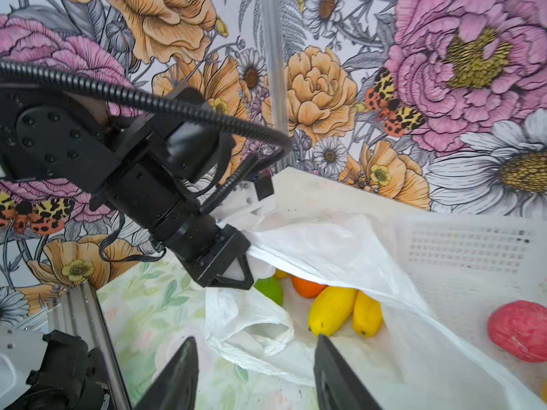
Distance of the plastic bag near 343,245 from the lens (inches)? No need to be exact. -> 10 in
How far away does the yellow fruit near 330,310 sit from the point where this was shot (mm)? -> 376 mm
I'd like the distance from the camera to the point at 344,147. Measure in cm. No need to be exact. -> 73 cm
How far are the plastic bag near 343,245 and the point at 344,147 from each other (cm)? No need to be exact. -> 53 cm
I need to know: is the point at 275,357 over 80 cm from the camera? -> no
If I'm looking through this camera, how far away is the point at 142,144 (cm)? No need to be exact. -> 19 cm
